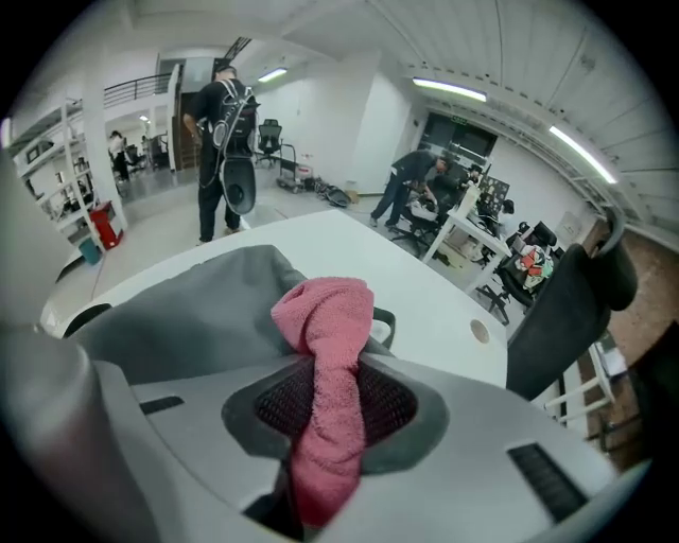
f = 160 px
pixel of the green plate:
no green plate in this image
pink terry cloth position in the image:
(321, 318)
